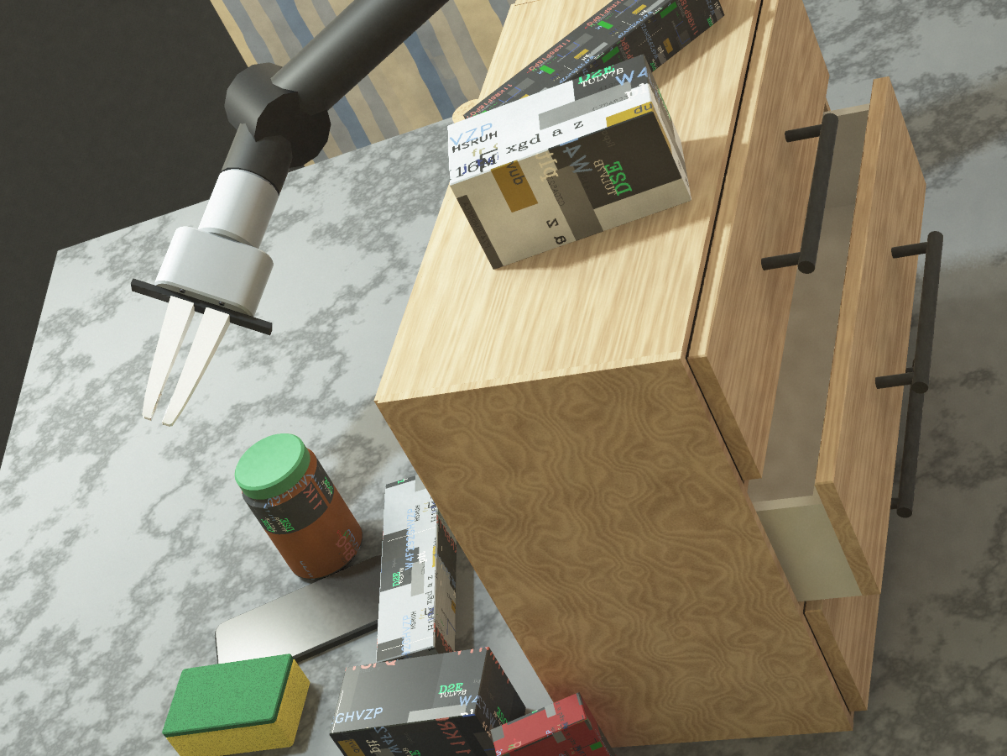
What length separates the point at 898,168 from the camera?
1.582 meters

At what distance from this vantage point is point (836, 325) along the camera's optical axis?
5.186 ft

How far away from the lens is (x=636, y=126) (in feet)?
4.343

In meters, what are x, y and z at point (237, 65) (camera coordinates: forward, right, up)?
(4.387, -0.539, 0.631)

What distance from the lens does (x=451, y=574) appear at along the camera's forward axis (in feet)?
5.656

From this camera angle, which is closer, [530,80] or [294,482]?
[530,80]

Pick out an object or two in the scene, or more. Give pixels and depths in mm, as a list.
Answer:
- sponge [237, 706]: 1670 mm
- jar [298, 506]: 1739 mm

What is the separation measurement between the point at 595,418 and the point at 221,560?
0.648m

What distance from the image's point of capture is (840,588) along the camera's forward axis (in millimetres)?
1388

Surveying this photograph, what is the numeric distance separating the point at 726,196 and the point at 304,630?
581 millimetres

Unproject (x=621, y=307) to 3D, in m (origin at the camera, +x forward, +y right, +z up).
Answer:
(1.312, 0.071, 0.043)

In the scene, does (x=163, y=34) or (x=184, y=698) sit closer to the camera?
(x=184, y=698)

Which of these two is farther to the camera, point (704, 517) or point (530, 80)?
point (530, 80)

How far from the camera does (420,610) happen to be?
166.3 cm

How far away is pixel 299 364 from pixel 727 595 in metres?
0.732

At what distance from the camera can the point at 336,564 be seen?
178.4 centimetres

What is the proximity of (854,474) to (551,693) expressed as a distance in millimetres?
288

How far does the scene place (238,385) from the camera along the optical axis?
2.044m
